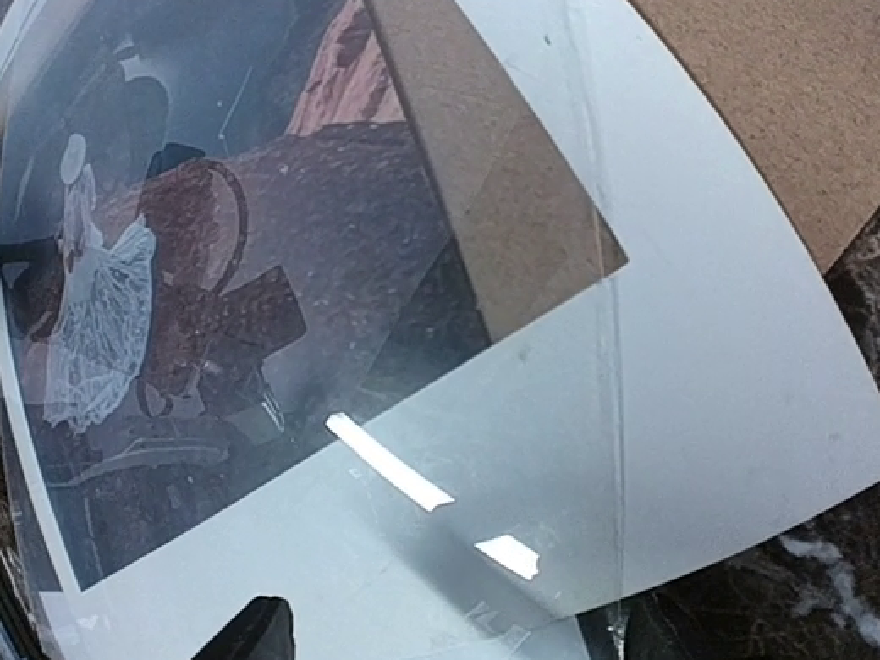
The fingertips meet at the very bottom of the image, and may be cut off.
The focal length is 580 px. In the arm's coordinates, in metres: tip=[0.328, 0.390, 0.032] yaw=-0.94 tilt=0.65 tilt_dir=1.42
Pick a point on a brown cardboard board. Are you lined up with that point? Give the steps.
Brown cardboard board: at (830, 80)
Spot straight below the gripper: (494, 598)
Offset right in the image ≈ 0.061 m
Offset up in the image ≈ 0.093 m
Image right, in the arm's axes = (cos(yaw), sin(yaw)) = (cos(-0.94), sin(-0.94)) = (0.590, -0.808)
Image up, in the arm's axes = (-sin(yaw), cos(yaw)) = (0.808, 0.590)
Move = offset right × image right + offset up × image up = 0.061 × (0.590, -0.808) + 0.093 × (0.808, 0.590) = (0.111, 0.006) m
New position = tip + move = (0.328, 0.390) + (0.111, 0.006) = (0.439, 0.396) m
Distance to move = √(0.111² + 0.006²) = 0.111 m
Lined up (within 0.02 m)? 0.111 ≥ 0.02, so no
